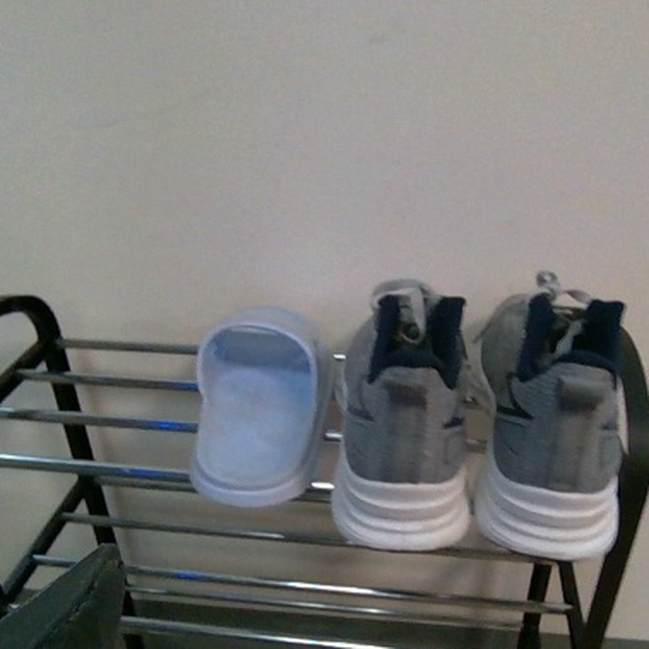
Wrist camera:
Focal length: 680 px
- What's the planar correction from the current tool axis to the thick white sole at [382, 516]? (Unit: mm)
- It's 8 mm to the right and 166 mm down in the gripper's frame.
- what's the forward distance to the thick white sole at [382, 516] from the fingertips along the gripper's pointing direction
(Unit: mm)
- Still 223 mm.
